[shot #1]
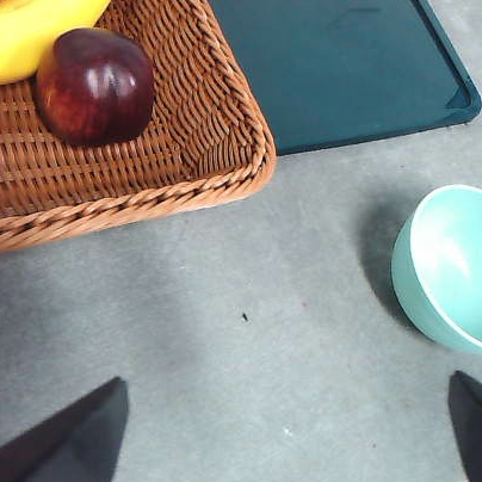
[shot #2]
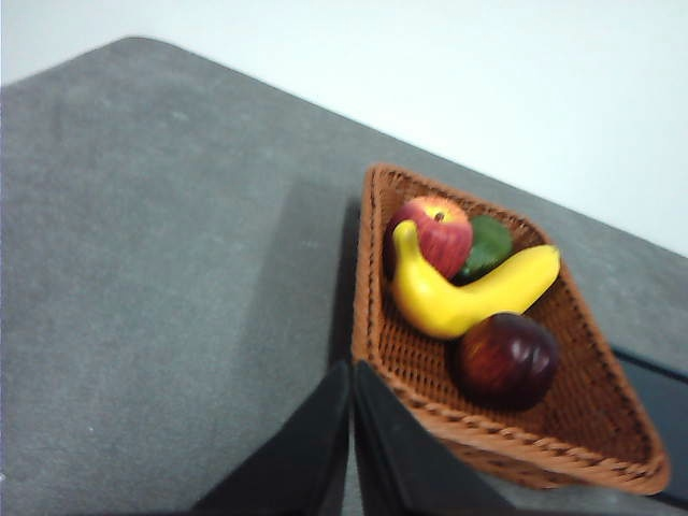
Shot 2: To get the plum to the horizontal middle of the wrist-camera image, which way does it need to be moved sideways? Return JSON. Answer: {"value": "left"}
